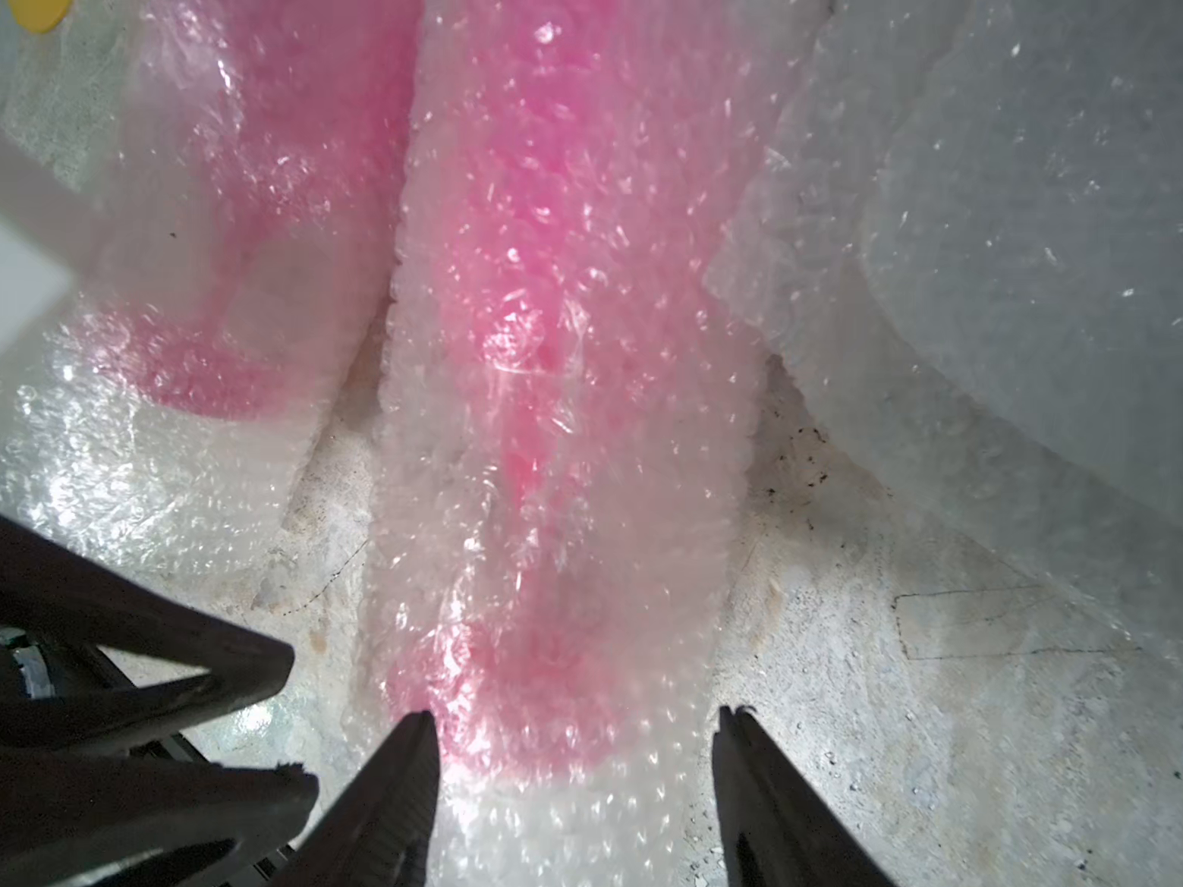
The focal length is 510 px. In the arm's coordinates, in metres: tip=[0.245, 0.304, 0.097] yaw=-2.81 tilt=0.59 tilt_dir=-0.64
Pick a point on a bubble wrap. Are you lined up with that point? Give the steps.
Bubble wrap: pixel (139, 431)
Going straight down, the gripper lands at: (651, 610)
Error right in the image ≈ -0.168 m
Error up in the image ≈ 0.057 m
Image right, in the arm's axes = (cos(yaw), sin(yaw)) = (cos(-2.81), sin(-2.81)) = (-0.946, -0.326)
Image up, in the arm's axes = (-sin(yaw), cos(yaw)) = (0.326, -0.946)
Move = error right * image right + error up * image up = -0.168 * (-0.946, -0.326) + 0.057 * (0.326, -0.946) = (0.178, 0.001) m
New position = tip + move = (0.245, 0.304) + (0.178, 0.001) = (0.423, 0.305) m
Length of the move = sqrt(0.178^2 + 0.001^2) = 0.178 m
Lined up (within 0.02 m)? 0.178 >= 0.02, so no
